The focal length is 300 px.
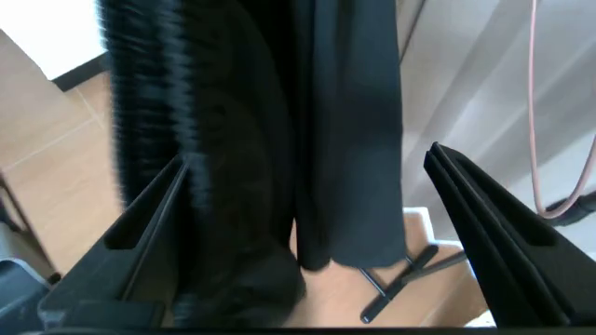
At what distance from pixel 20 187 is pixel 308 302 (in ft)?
4.364

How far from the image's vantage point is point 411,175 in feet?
3.678

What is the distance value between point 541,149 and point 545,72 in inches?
6.95

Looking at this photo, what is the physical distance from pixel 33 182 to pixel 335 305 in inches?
54.90

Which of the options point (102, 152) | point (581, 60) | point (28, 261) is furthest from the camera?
point (102, 152)

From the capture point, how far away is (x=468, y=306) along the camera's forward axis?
1109 millimetres

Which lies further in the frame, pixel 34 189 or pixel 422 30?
pixel 34 189

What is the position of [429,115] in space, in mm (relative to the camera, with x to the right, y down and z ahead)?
(396, -155, 898)

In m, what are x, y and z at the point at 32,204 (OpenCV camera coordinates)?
(-1.127, 0.155, 1.264)

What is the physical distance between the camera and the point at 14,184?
4.287 feet

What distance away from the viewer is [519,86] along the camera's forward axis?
0.636 meters

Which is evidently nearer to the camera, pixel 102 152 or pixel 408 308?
pixel 408 308

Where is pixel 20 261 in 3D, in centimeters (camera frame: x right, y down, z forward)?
(-27.4, 9.3, 29.5)

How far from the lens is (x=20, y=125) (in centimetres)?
144.5

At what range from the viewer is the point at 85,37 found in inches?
58.68

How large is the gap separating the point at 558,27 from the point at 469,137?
0.349 meters

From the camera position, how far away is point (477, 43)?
0.643 m

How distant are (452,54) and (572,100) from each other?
0.829 feet

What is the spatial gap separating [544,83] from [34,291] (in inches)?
34.16

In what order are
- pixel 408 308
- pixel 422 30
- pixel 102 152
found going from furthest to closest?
pixel 102 152
pixel 408 308
pixel 422 30

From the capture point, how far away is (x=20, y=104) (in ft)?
4.931

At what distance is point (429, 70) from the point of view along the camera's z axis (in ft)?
2.529

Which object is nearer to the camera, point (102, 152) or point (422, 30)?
point (422, 30)
